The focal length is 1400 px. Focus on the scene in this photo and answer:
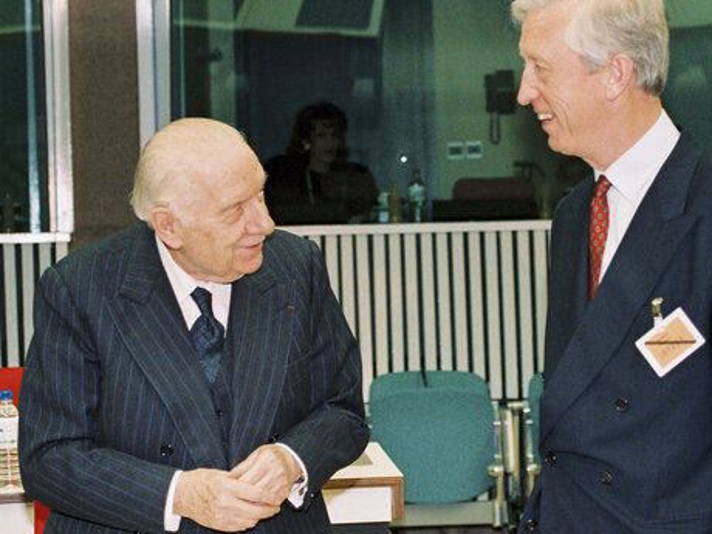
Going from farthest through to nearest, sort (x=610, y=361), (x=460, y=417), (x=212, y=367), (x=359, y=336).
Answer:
1. (x=359, y=336)
2. (x=460, y=417)
3. (x=212, y=367)
4. (x=610, y=361)

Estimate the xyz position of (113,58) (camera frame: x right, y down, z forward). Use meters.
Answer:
(-1.49, -1.29, 8.59)

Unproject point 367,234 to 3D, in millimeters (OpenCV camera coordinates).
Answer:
(71, -199, 8556)

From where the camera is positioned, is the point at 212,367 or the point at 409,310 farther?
the point at 409,310

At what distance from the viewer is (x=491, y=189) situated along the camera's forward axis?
8.86 metres

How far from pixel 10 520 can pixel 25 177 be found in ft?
15.0

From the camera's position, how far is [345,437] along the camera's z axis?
269 centimetres

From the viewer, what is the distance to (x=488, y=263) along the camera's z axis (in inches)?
337

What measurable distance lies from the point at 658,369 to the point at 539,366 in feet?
21.3

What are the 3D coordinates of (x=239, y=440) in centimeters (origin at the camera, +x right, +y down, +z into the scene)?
(-21, 32, 255)

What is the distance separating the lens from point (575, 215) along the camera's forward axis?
7.92 feet

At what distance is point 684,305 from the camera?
7.09 feet

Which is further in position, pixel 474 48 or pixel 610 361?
pixel 474 48

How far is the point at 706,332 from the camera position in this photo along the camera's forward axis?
2155 mm

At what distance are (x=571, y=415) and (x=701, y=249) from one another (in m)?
0.34

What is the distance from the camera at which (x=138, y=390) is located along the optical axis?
101 inches

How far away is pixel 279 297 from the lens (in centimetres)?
268

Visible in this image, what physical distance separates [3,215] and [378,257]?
233 cm

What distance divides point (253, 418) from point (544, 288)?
6062 mm

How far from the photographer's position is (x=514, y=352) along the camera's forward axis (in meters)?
8.55

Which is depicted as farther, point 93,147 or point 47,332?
point 93,147

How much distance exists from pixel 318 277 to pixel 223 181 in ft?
1.23

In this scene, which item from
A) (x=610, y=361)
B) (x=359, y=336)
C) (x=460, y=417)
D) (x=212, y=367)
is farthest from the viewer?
(x=359, y=336)
